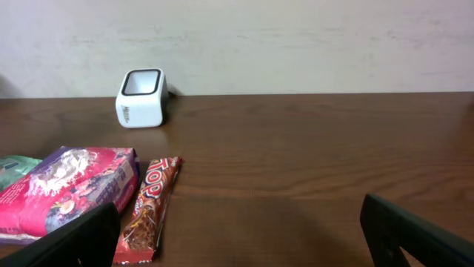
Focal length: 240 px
The horizontal offset in the image from the tool tip to the teal wrapper packet is 30.7 centimetres to the left.
Moving straight along its axis, the tool tip reaches the level of the teal wrapper packet after 21.1 centimetres.
